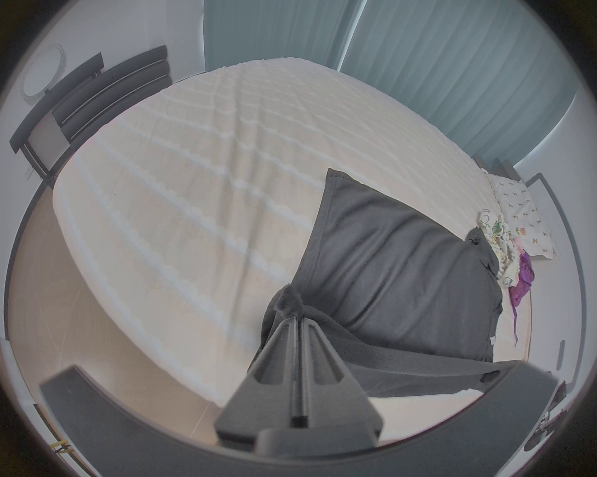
Query: Tell me: the point at 254,302 or the point at 359,171, which is nearer the camera? Reply in plain English.
Result: For the point at 254,302 versus the point at 359,171, closer to the camera is the point at 254,302.
Query: How much distance lies between the point at 254,302 and the point at 298,213, point to point in millimetres? Reply in plain English.
Result: The point at 298,213 lies at a distance from the point at 254,302 of about 129 millimeters.
Query: I'd like to know the distance between the point at 359,171 and the point at 366,326. (in millimetres) Reply in plain English.
Result: In the real scene, the point at 359,171 and the point at 366,326 are separated by 266 millimeters, point to point.
